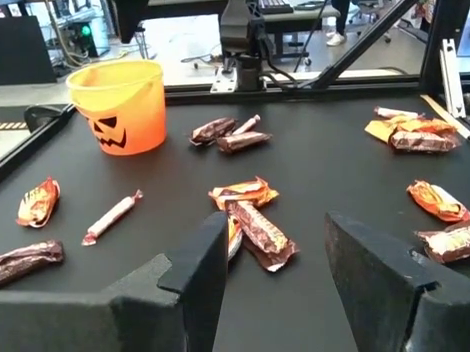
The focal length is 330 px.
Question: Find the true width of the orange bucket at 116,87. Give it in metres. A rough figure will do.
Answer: 0.12 m

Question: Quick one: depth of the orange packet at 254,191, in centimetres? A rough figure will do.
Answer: 39 cm

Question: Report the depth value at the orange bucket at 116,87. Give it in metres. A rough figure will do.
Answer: 0.44 m

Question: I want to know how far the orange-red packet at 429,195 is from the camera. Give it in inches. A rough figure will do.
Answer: 14 in

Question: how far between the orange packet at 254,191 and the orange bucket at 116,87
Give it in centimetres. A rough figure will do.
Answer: 24 cm

